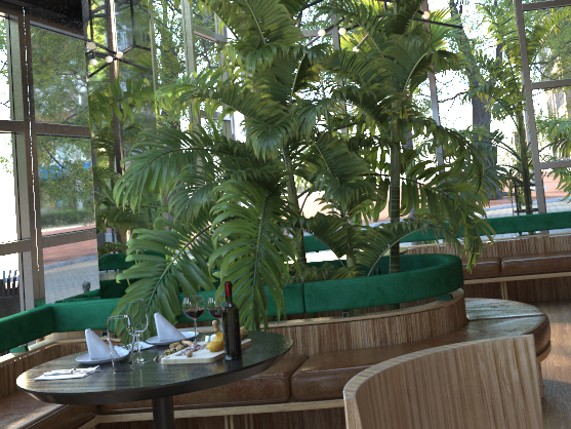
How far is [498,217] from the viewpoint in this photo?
30.1ft

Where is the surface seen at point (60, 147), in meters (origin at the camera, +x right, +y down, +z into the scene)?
(-1.34, -0.41, 5.65)

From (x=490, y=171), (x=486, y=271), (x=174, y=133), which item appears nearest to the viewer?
(x=174, y=133)

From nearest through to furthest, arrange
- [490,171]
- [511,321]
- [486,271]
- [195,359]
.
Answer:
[195,359] → [511,321] → [486,271] → [490,171]

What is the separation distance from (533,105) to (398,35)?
4.07m

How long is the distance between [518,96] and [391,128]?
3767mm

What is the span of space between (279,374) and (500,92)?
525 cm

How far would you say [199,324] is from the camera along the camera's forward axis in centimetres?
662

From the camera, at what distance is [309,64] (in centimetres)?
571

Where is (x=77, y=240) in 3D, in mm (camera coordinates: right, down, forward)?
(-1223, 139, 5657)

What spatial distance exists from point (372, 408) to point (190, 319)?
4025 mm

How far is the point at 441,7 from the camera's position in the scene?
9.18 m

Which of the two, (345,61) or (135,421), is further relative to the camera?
(345,61)

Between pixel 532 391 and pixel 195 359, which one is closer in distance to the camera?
pixel 532 391

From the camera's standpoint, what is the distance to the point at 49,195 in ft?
18.6

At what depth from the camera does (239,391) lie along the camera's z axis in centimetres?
481

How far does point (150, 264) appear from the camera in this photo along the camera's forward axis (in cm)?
541

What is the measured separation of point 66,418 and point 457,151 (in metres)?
5.57

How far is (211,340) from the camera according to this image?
4007 mm

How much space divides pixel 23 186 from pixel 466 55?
5.09 meters

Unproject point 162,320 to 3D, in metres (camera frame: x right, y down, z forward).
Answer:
(-0.55, 0.47, 4.32)

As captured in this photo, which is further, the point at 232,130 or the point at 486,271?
the point at 232,130

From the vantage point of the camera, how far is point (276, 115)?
584 cm
